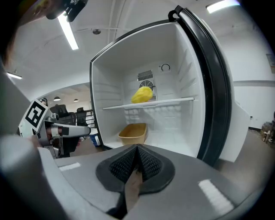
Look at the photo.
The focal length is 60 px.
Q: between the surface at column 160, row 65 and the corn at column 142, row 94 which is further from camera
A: The surface at column 160, row 65
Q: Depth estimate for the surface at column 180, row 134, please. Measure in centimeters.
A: Around 27.0 cm
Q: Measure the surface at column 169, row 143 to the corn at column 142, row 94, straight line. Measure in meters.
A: Around 0.222 m
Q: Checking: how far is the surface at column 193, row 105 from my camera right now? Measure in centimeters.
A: Around 15.2 cm
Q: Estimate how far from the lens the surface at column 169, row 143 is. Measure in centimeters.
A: Around 23.5 cm
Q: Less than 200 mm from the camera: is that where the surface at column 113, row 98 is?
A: Nope
